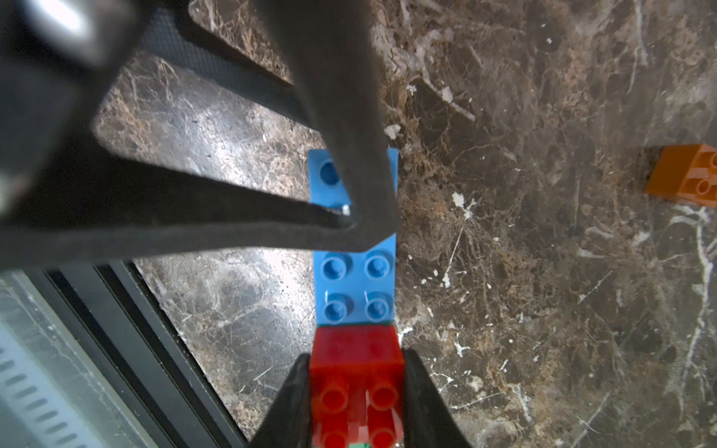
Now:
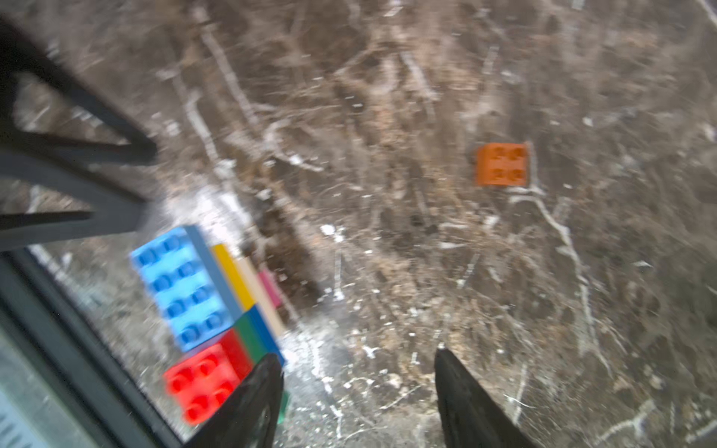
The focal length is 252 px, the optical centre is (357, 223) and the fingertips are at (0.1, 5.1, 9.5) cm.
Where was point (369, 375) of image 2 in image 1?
[451, 373]
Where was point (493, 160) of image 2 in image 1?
[699, 167]
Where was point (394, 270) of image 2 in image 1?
[517, 267]
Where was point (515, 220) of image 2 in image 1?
[666, 243]
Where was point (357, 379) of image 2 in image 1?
[437, 375]
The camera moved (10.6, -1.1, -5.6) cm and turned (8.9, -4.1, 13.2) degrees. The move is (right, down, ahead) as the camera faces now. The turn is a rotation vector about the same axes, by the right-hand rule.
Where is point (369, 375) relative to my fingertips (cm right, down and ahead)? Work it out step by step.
Match in image 1: (451, 373)
Lens distortion: small
With the camera's turn undone = (451, 373) rotated by (-8.9, 4.1, -13.2) degrees = (526, 406)
Parallax in x = 526 - 369 = 157 px
Pixels from centre = 526 - 357 = 169 px
Depth = (focal length · move right - pixels from centre · move ahead) / parallax = (252 · 10.6 - 169 · (-5.6)) / 157 = (2671.2 - (-946.4)) / 157 = 3617.6 / 157 = 23.0 cm
Right of the camera ≈ 1.1 cm
Down from the camera ≈ 12.9 cm
Offset = (right, down, depth) - fingertips = (1.1, 12.9, 23.0) - (0.1, 5.1, 9.5) = (1.0, 7.8, 13.5) cm
Is that point where the fingertips would close? no
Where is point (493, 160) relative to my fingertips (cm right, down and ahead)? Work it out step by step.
Match in image 1: (699, 167)
Lens distortion: small
With the camera's turn undone = (699, 167) rotated by (-8.9, 4.1, -13.2) degrees = (717, 121)
Parallax in x = 717 - 493 = 224 px
Pixels from centre = 717 - 357 = 360 px
Depth = (focal length · move right - pixels from centre · move ahead) / parallax = (252 · 10.6 - 360 · (-5.6)) / 224 = (2671.2 - (-2016)) / 224 = 4687.2 / 224 = 20.9 cm
Right of the camera ≈ 11.3 cm
Down from the camera ≈ -4.9 cm
Offset = (right, down, depth) - fingertips = (11.3, -4.9, 20.9) - (0.1, 5.1, 9.5) = (11.2, -10.0, 11.4) cm
Is that point where the fingertips would close? no
